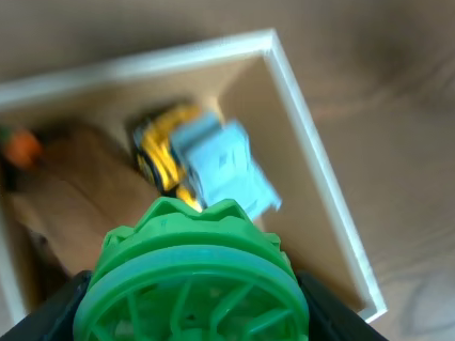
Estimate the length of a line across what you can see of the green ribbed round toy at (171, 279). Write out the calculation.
Real size: about 4.3 cm
Opposite edges: (92, 279), (295, 279)
Apparent size = 295 - 92 = 203 px
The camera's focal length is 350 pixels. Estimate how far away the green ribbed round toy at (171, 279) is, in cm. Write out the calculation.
Depth = focal length * real size / apparent size = 350 * 4.3 / 203 = 7.4 cm
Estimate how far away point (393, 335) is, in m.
0.327
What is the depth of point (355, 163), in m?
0.355
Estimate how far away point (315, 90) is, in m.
0.358
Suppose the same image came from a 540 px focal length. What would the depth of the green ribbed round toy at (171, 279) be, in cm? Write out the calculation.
Depth = focal length * real size / apparent size = 540 * 4.3 / 203 = 11.4 cm
